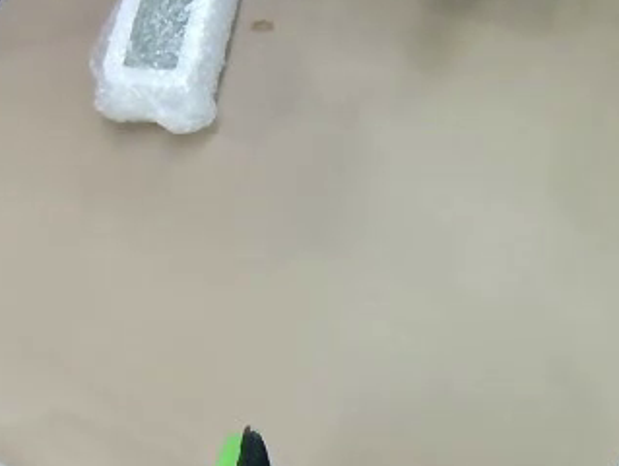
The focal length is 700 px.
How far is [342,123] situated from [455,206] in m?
0.099

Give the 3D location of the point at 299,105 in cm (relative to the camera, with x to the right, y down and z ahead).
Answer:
(-0.8, -9.0, 49.7)

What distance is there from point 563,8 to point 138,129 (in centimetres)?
33.1

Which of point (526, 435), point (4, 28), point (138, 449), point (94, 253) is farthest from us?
point (4, 28)

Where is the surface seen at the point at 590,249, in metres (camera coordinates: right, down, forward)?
(0.190, 0.011, 0.449)

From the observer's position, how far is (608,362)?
43.2 cm

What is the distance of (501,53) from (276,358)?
26.9 centimetres

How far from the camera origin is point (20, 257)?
499 millimetres

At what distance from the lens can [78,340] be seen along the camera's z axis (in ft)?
1.574

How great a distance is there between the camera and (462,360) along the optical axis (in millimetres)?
445

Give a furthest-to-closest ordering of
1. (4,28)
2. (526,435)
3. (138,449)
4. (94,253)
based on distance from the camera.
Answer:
(4,28) > (94,253) > (138,449) > (526,435)

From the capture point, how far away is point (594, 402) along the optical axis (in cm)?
42.7

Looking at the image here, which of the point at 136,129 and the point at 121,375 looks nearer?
the point at 121,375

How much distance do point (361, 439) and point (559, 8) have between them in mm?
345

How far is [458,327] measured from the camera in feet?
1.476

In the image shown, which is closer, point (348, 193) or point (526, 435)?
point (526, 435)

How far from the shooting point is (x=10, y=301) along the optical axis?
49.3cm

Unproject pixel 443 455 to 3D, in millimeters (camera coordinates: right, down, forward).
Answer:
(84, 144, 434)

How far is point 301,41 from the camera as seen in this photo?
50.8 cm

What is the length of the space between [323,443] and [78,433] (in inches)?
6.83

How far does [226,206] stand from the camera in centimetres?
48.7

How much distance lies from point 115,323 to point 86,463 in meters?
0.101
